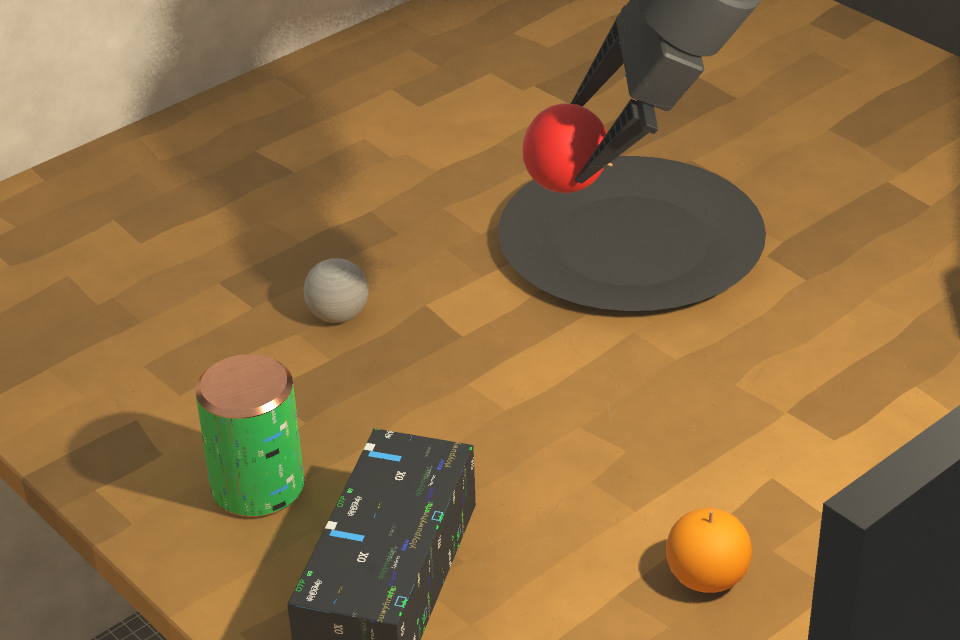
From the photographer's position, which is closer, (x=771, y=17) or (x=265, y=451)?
(x=265, y=451)

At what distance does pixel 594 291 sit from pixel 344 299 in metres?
0.222

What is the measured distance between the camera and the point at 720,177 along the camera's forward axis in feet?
5.942

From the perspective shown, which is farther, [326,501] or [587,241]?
[587,241]

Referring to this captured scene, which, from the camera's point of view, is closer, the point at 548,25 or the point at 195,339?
the point at 195,339

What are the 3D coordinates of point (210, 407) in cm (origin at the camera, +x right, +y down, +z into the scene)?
(-20.2, 6.5, 142.5)

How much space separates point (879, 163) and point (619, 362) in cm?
40.0

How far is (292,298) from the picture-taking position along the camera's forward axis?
5.598 feet

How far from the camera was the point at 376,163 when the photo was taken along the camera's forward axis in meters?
1.875

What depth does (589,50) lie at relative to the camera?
2.036m

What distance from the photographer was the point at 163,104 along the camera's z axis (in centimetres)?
196.4

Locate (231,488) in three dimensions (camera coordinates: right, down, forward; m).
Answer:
(-0.191, 0.130, 1.466)

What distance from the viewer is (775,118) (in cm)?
192.0

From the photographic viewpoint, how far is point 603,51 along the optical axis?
140.7 centimetres

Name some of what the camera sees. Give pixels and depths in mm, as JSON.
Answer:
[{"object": "can", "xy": [250, 435], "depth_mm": 1429}, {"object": "box", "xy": [387, 541], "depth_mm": 1370}]

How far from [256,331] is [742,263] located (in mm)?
437

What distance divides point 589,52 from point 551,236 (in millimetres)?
346

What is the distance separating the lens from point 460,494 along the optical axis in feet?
4.701
